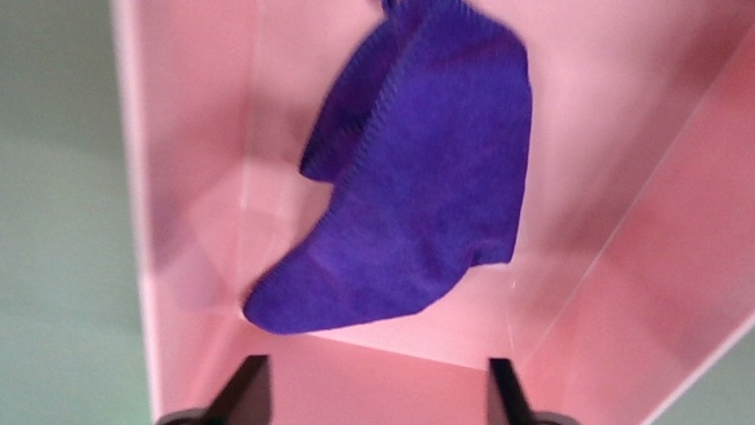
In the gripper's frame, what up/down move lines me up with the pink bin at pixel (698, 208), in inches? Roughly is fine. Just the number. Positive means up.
+2
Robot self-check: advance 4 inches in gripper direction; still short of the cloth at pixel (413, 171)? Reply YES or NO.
NO.
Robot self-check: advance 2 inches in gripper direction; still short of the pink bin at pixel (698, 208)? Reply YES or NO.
YES.
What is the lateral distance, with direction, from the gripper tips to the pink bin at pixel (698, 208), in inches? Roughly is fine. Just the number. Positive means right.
+6
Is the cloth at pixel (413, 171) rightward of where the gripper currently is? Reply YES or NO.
YES.
